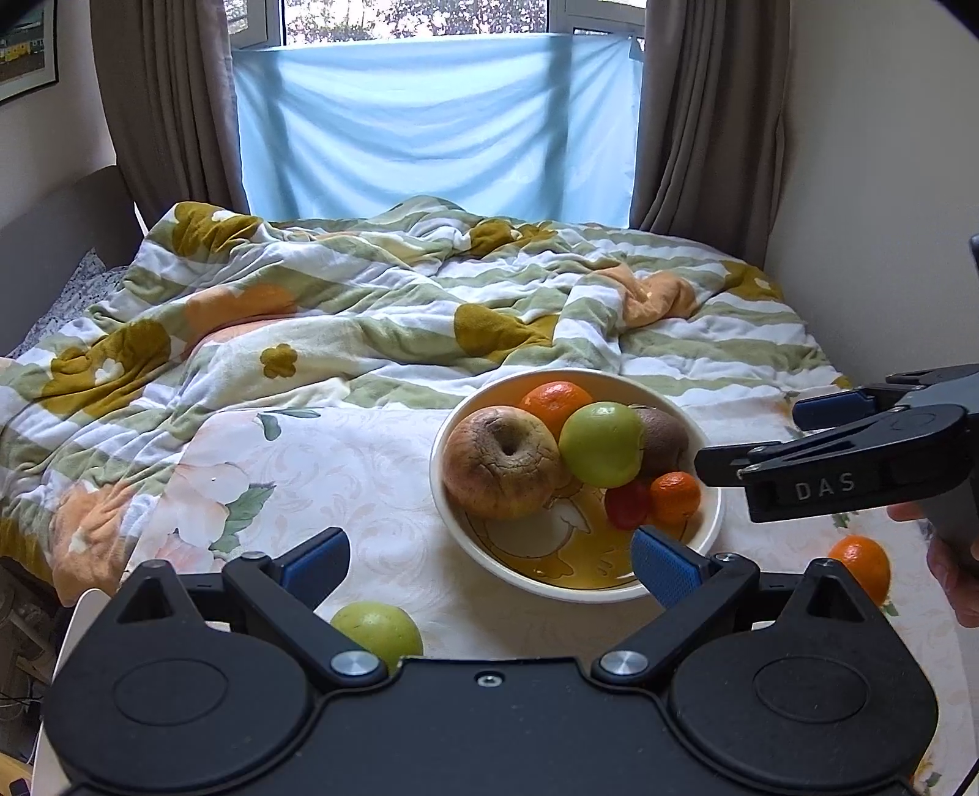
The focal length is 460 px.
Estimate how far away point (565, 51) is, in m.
0.990
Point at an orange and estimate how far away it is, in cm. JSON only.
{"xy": [861, 554], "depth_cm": 21.3}
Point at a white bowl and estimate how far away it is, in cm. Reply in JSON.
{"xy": [508, 390], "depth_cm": 34.5}
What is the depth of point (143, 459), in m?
0.556
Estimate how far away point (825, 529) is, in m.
0.276
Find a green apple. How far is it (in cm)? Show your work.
Pixel: (599, 443)
Edge pixels: (599, 487), (602, 401)
Size in the image = sqrt((602 - 599)^2 + (487 - 401)^2) = 86 px
Physical size: about 5.1 cm
Distance = focal length * physical size / size in the image = 460 * 5.1 / 86 = 27.3 cm
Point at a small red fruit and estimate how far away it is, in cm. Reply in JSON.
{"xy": [627, 504], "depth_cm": 27.2}
